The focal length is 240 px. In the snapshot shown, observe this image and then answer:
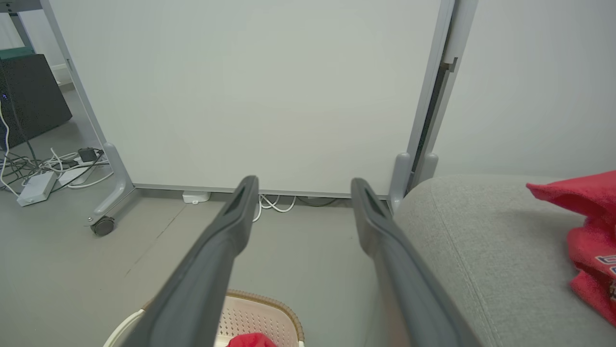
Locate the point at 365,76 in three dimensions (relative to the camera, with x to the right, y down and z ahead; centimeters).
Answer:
(14.9, -23.8, 58.6)

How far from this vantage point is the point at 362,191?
9.5 centimetres

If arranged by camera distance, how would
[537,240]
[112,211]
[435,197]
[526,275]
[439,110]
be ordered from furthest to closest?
[112,211] → [439,110] → [435,197] → [537,240] → [526,275]

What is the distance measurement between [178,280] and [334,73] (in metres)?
0.60

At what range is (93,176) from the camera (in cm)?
103.7

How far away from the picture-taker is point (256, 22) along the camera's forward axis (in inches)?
21.33

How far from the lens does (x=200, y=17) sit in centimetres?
54.5

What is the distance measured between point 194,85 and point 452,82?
2.200 ft

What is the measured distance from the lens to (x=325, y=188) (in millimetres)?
784

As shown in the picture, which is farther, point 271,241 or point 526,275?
point 271,241

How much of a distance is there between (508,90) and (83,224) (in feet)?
4.43

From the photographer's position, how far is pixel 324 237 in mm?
732

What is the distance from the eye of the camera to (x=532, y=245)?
255 mm

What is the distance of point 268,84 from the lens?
0.62 metres

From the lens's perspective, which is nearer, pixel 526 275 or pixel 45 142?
pixel 526 275

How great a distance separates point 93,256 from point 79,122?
5.131 feet

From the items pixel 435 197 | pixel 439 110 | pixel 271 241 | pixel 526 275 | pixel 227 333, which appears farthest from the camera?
pixel 271 241

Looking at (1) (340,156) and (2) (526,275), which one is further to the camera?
(1) (340,156)

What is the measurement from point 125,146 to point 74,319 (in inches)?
19.69

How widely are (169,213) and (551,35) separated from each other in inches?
46.47

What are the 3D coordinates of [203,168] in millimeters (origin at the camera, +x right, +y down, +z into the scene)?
(-343, -12, 785)

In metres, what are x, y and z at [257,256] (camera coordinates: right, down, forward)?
(-0.139, 0.242, 0.675)

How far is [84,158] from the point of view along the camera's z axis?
110.8cm
